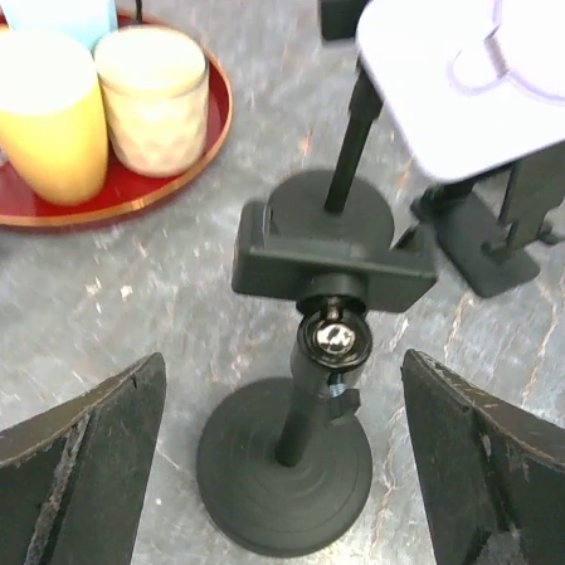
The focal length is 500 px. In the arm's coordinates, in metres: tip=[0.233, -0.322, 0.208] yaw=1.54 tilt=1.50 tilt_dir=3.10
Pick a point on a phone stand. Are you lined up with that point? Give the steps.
Phone stand: at (285, 459)
Where the gripper would land if it went straight down: (256, 506)
Error right in the picture ≈ 0.015 m
Error up in the picture ≈ 0.023 m
Picture right, in the arm's axes = (cos(yaw), sin(yaw)) = (cos(1.54), sin(1.54)) = (0.031, 1.000)
Picture up, in the arm's axes = (-sin(yaw), cos(yaw)) = (-1.000, 0.031)
Move = error right × picture right + error up × picture up = 0.015 × (0.031, 1.000) + 0.023 × (-1.000, 0.031) = (-0.023, 0.016) m
New position = tip + move = (0.233, -0.322) + (-0.023, 0.016) = (0.210, -0.306) m
Distance to move = √((-0.023)² + 0.016²) = 0.028 m
Lined up (within 0.02 m)? 0.028 ≥ 0.02, so no
